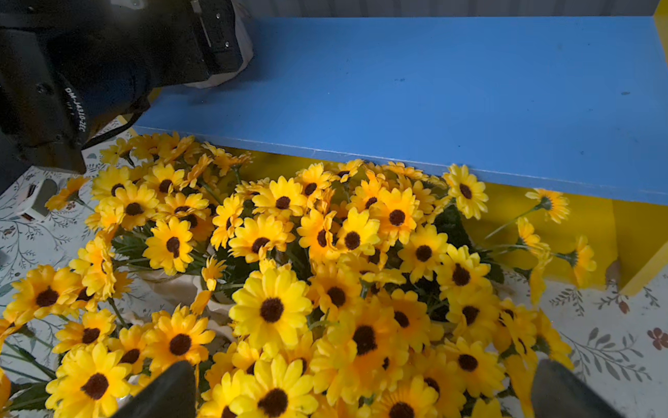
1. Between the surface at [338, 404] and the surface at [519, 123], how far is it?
Around 22.7 centimeters
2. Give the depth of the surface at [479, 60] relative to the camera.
Around 31.3 centimeters
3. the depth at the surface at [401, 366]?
Around 17.6 centimeters
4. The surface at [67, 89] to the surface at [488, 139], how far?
Around 27.4 centimeters
